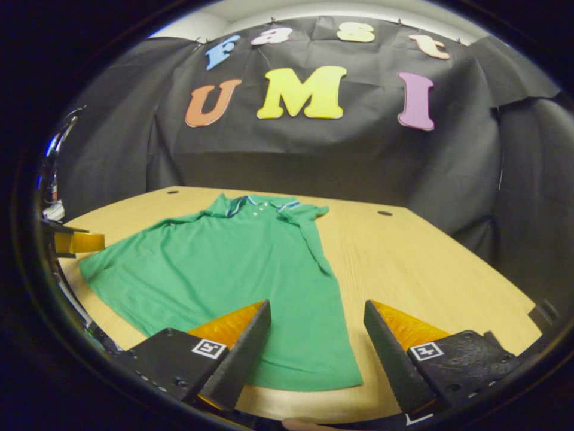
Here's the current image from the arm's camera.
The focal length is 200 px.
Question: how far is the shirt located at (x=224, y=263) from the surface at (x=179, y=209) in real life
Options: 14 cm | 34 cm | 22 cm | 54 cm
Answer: 34 cm

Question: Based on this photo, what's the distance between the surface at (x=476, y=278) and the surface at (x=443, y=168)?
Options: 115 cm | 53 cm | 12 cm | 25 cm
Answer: 53 cm

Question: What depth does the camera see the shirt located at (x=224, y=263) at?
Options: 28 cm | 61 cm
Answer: 28 cm

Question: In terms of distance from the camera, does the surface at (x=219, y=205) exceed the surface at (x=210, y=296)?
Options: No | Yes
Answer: Yes

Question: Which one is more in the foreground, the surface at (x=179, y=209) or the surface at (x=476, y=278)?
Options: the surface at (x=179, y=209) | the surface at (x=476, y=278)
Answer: the surface at (x=476, y=278)

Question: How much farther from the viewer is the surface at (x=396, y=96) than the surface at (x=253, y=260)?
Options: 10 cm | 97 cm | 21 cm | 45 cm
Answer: 21 cm

